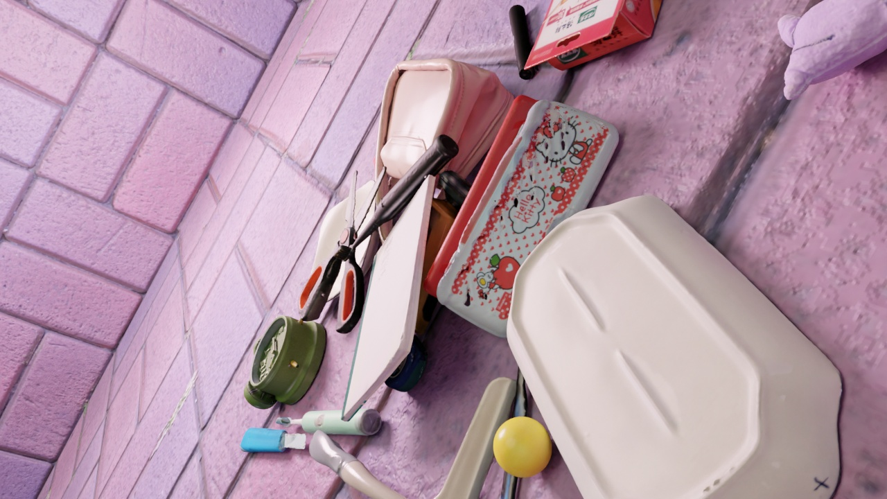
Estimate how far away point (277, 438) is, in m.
0.809
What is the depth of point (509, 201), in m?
0.517
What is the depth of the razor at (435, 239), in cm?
64.7
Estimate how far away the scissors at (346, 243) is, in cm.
78.3
